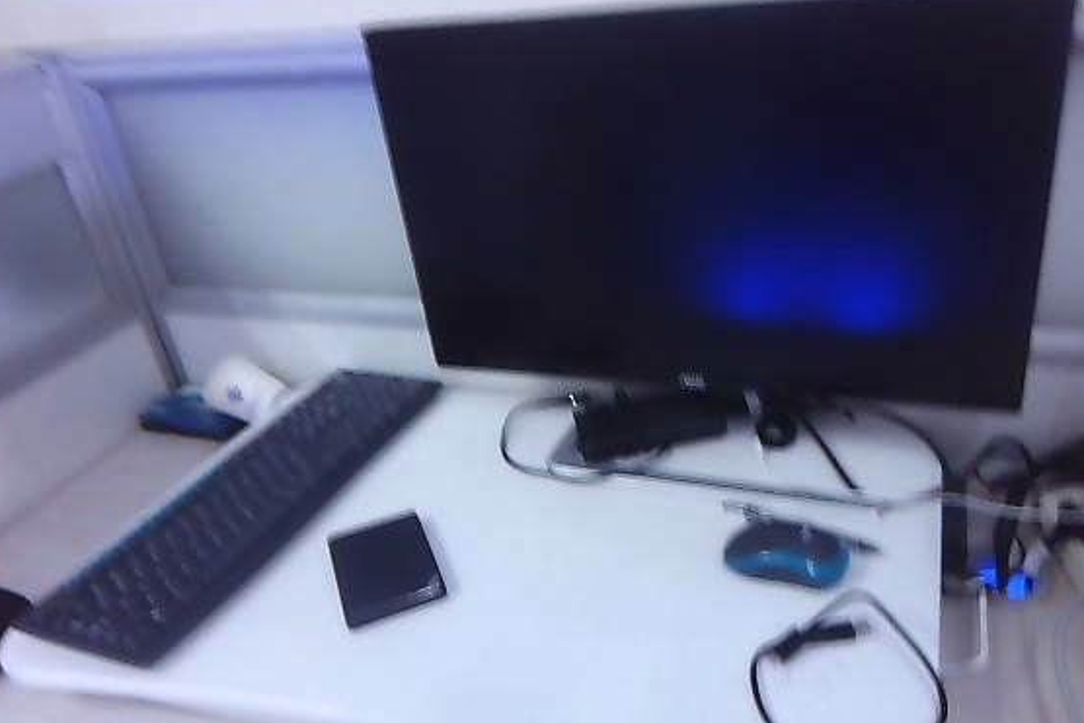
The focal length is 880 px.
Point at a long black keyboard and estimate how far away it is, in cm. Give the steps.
Pixel: (234, 511)
Endpoints: (78, 648), (416, 378)
Apparent size = sqrt((416 - 78)^2 + (648 - 378)^2) = 433 px
Real size ≈ 43.1 cm
Distance = focal length * real size / apparent size = 880 * 43.1 / 433 = 87.6 cm
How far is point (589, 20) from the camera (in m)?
0.669
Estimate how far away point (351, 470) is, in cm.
88.1
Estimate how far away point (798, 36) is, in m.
0.625
